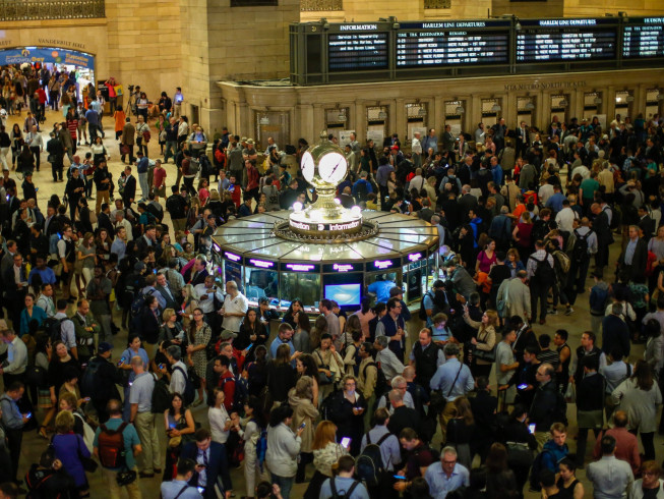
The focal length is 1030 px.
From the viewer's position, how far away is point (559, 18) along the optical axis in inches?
1071

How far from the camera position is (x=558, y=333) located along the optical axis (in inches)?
450

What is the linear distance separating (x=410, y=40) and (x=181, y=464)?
18963 mm

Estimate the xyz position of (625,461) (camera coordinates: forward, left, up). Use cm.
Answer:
(920, -262, -189)

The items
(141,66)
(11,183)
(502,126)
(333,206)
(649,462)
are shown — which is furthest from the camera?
(141,66)

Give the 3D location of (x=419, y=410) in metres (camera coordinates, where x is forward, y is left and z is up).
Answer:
(10.59, -0.90, -1.66)

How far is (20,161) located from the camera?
76.3ft

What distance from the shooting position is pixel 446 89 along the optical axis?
1046 inches

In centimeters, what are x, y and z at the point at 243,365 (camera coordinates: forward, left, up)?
(1228, 106, -138)

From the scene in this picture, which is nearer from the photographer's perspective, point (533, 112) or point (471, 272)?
point (471, 272)

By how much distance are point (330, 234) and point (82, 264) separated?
3.82 metres

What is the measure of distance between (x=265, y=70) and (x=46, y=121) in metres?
11.4

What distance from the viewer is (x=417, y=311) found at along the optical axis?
587 inches

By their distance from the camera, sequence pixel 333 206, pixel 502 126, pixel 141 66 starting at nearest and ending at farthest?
pixel 333 206 → pixel 502 126 → pixel 141 66

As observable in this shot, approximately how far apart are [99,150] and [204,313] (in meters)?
11.0

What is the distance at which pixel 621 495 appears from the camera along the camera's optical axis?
29.8ft

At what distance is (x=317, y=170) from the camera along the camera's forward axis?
15.6 meters

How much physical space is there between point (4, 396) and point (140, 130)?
684 inches

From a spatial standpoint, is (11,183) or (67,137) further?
(67,137)

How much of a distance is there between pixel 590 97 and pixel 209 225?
15.4m

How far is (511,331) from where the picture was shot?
11616 millimetres

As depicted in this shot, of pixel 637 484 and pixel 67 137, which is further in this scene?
pixel 67 137

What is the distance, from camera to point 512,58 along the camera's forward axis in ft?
89.1
